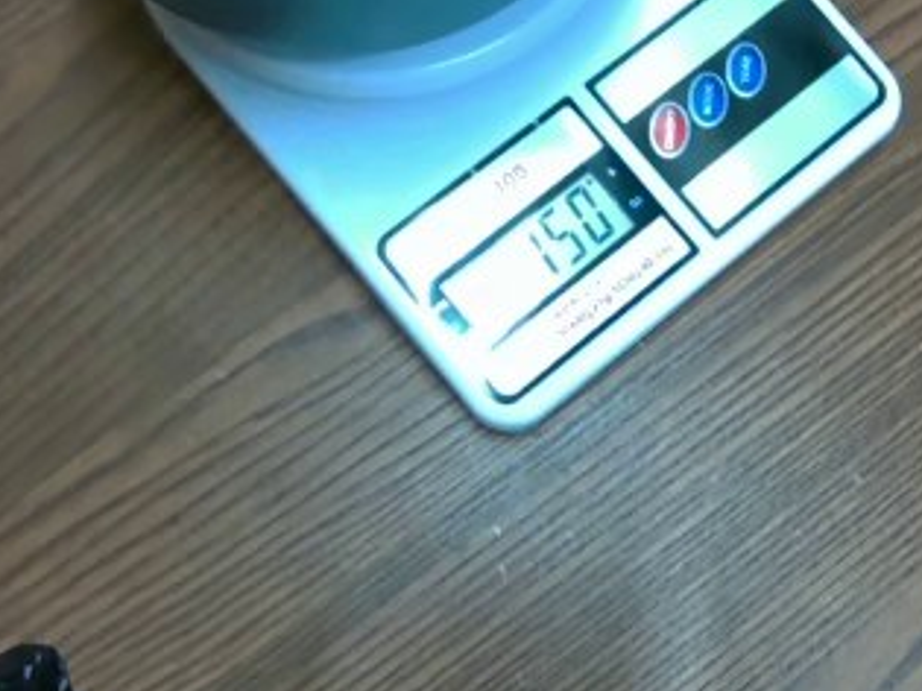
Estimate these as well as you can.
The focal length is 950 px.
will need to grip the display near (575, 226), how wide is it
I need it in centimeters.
2.1

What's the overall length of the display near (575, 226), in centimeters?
5.1

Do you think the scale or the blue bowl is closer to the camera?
blue bowl

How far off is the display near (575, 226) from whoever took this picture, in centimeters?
25.5

